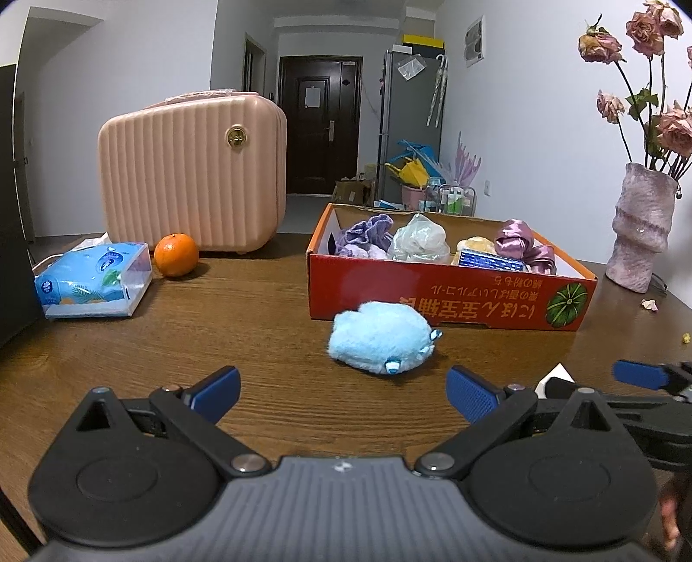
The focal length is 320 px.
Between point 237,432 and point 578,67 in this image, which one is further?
point 578,67

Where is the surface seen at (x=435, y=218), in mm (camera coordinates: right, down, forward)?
(144, -112, 492)

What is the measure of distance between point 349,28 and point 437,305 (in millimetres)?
4818

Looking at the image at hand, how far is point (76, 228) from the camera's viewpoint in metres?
2.572

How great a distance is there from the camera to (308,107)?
407.2cm

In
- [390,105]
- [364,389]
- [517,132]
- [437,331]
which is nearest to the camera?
[364,389]

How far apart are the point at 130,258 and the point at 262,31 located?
13.491 feet

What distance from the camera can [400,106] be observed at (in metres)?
2.548

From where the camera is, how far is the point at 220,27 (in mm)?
1922

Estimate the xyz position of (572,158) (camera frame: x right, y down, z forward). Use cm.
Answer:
(83.0, -47.6, 89.3)

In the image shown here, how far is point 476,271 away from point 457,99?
2489mm

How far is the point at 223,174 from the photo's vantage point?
400mm

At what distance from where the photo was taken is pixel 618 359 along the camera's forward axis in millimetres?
268

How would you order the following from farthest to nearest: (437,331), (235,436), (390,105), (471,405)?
(390,105) > (437,331) > (235,436) > (471,405)

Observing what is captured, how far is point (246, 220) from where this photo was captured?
431 millimetres

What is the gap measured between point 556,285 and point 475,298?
96mm

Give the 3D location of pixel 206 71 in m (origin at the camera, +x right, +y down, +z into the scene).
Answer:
(-1.111, -1.760, 2.004)

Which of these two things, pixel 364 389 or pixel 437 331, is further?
pixel 437 331

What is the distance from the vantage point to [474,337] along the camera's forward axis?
307 millimetres

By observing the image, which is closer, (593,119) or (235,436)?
(235,436)

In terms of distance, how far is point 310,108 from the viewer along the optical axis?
407.8 centimetres

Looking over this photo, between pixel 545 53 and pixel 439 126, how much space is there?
70.11 inches

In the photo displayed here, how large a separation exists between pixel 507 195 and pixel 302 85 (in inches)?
146.80
